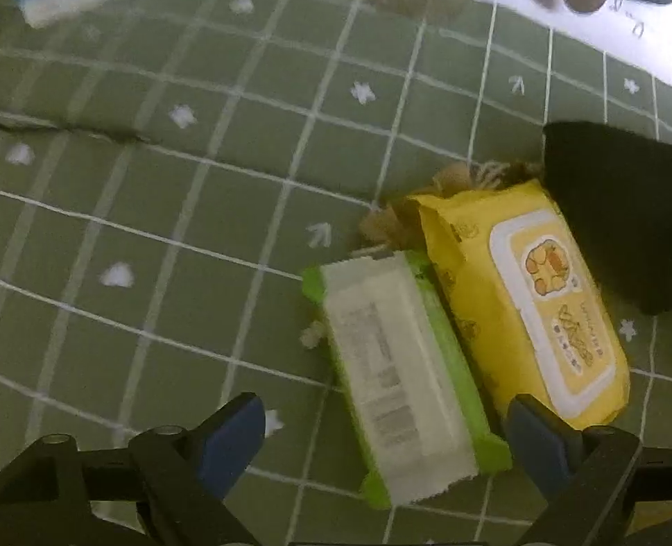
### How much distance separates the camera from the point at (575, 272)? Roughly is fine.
Approx. 24 cm.

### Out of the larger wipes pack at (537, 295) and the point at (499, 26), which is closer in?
The larger wipes pack at (537, 295).

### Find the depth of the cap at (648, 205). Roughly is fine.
Approx. 22 cm.

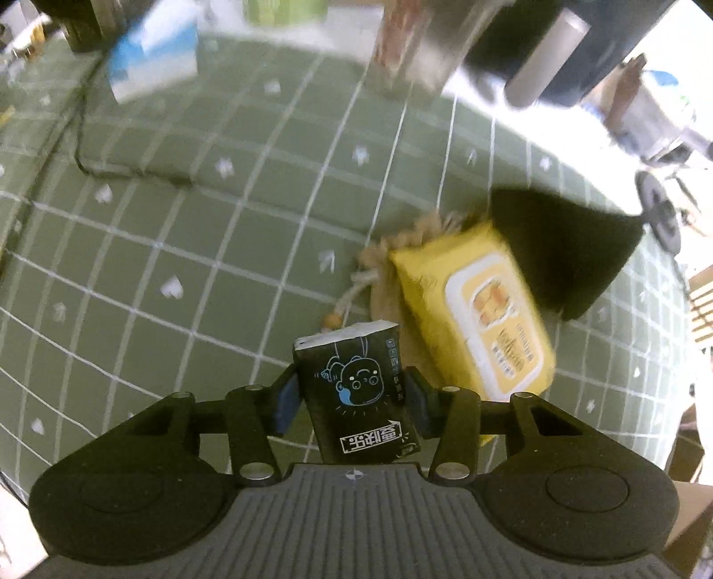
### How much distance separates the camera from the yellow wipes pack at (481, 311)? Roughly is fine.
Approx. 19 cm.

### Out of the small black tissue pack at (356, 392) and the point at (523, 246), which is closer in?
The small black tissue pack at (356, 392).

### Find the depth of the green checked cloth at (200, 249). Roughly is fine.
Approx. 21 cm.

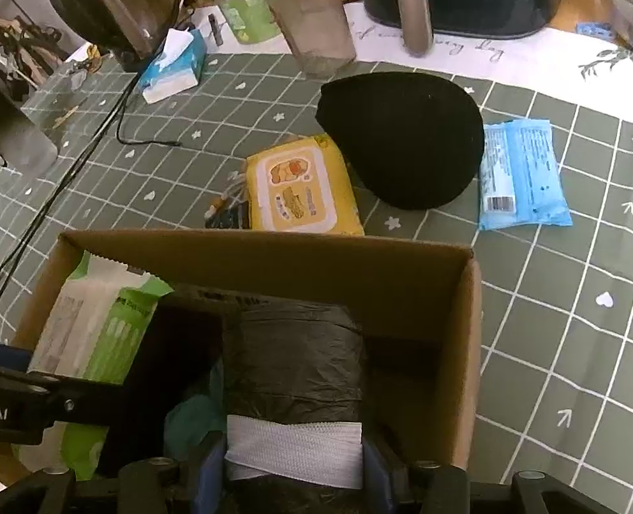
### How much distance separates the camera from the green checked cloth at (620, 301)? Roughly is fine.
Approx. 31 cm.

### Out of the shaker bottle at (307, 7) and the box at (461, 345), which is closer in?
The box.

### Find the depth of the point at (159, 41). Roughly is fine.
Approx. 72 cm.

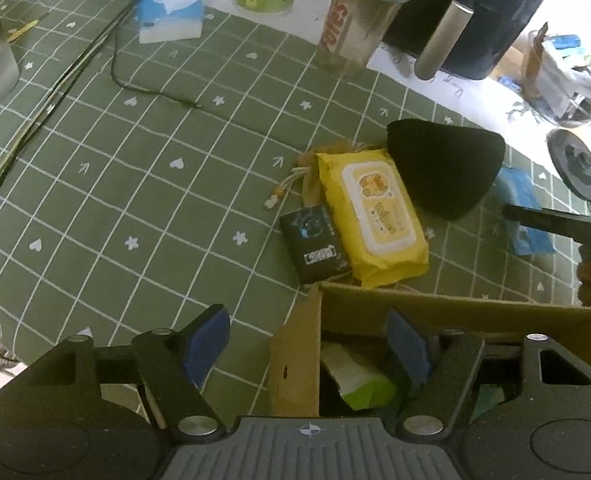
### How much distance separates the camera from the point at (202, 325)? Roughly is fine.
Approx. 12 cm.

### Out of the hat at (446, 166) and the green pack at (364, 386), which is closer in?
The green pack.

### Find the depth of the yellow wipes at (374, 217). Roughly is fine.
Approx. 36 cm.

